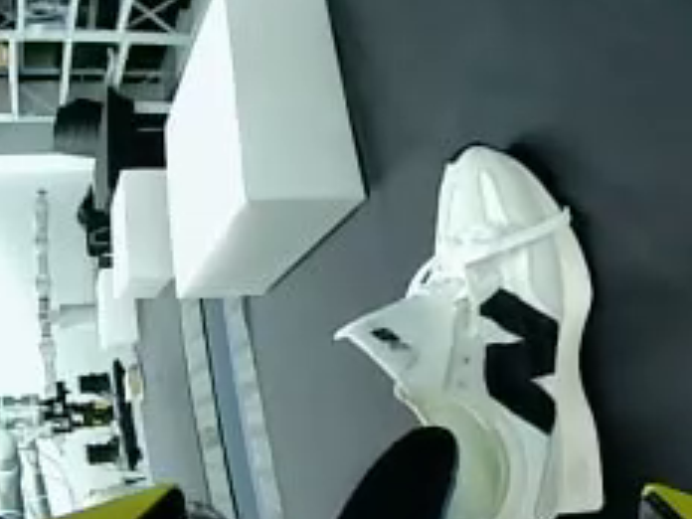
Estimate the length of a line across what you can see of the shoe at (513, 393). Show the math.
Physical size: about 21.0 cm
Edges: (436, 243), (574, 511)
Size in pixels = sqrt((574 - 436)^2 + (511 - 243)^2) = 301 px
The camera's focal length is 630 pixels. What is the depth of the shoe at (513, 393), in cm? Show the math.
Depth = focal length * physical size / size in pixels = 630 * 21.0 / 301 = 44.0 cm
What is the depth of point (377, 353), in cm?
37.5
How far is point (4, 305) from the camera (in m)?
4.109
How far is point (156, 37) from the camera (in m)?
3.904
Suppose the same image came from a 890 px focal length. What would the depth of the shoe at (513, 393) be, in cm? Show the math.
Depth = focal length * physical size / size in pixels = 890 * 21.0 / 301 = 62.1 cm
